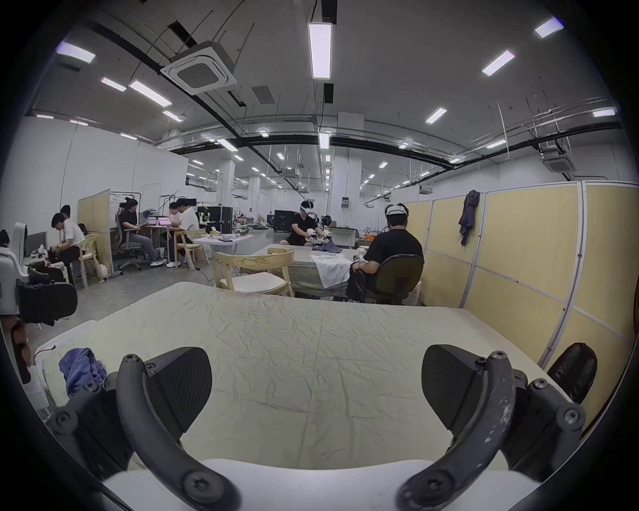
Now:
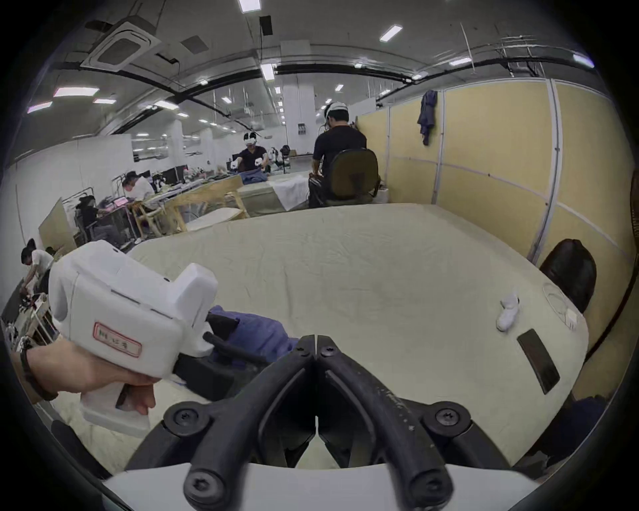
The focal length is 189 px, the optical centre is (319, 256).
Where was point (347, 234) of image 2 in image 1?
[391, 340]
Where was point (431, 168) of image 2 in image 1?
[465, 268]
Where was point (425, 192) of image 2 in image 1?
[456, 289]
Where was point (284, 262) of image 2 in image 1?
[338, 361]
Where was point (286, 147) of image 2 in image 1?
[328, 217]
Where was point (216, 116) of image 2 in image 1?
[267, 169]
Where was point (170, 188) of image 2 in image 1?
[221, 237]
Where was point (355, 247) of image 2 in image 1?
[398, 355]
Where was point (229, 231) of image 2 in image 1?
[280, 308]
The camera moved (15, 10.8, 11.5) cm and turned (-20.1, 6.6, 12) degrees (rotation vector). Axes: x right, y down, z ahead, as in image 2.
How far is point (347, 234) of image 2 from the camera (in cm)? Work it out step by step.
In image 1: (391, 340)
Lens distortion: too large to triangulate
Depth ≈ 70.4 cm
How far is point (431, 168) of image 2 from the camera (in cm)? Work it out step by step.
In image 1: (465, 268)
Lens distortion: too large to triangulate
Depth ≈ 136.6 cm
